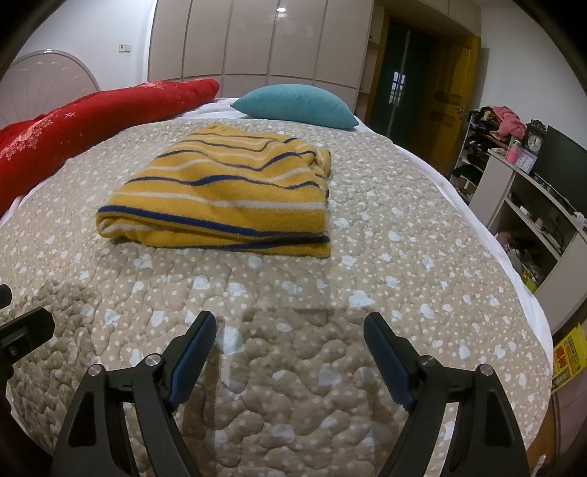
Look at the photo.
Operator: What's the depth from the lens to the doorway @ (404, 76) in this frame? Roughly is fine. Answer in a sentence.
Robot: In this image, the depth of the doorway @ (404, 76) is roughly 209 cm.
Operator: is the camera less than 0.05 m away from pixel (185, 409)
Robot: No
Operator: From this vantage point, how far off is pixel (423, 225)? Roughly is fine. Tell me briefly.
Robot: Pixel (423, 225) is at a depth of 25 cm.
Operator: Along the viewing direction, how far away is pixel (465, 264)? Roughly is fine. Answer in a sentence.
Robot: From where the picture was taken, pixel (465, 264) is about 20 cm away.
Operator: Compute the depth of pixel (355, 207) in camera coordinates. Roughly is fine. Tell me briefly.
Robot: In camera coordinates, pixel (355, 207) has a depth of 26 cm.
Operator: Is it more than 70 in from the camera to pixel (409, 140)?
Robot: Yes
